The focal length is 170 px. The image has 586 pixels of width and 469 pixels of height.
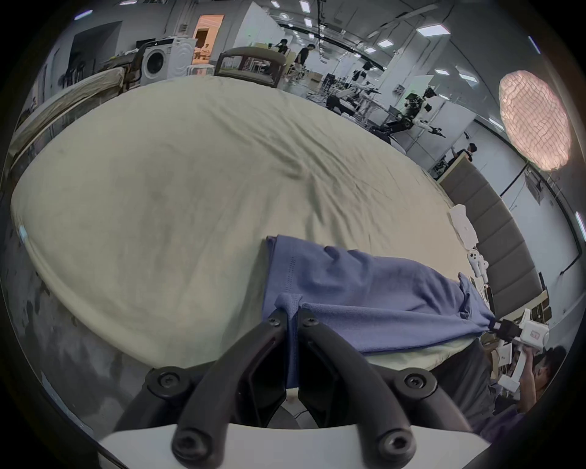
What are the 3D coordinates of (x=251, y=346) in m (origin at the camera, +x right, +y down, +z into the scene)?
(-0.018, 0.049, 0.064)

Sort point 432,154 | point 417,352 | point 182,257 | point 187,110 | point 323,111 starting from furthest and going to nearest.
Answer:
1. point 432,154
2. point 323,111
3. point 187,110
4. point 417,352
5. point 182,257

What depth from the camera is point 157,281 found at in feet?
0.401

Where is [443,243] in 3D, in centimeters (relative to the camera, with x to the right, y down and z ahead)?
(49.2, 2.7, 42.6)

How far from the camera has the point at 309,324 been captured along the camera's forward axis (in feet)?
0.265

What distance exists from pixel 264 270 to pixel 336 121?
2.623 feet

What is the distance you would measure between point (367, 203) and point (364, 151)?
34.5 centimetres

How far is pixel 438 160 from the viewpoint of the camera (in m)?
2.062

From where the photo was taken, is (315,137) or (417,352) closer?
(417,352)

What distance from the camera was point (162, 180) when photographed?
7.04 inches

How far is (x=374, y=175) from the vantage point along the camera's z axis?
1.427 feet

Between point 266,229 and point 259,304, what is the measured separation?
0.280ft

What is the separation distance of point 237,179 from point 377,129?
297.5cm

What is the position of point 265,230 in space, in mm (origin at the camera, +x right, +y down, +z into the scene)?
(-33, -5, 197)

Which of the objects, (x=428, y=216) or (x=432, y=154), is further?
(x=432, y=154)

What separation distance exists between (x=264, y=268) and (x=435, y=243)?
0.491 m

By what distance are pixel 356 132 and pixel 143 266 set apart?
88.3 centimetres

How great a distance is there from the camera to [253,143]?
0.967 feet

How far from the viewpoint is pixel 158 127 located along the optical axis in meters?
0.236

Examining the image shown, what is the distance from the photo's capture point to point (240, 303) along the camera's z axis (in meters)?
0.144

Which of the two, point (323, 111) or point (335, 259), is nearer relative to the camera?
point (335, 259)

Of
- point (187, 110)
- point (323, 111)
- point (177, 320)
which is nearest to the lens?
point (177, 320)

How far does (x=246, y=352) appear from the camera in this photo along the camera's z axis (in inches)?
2.36
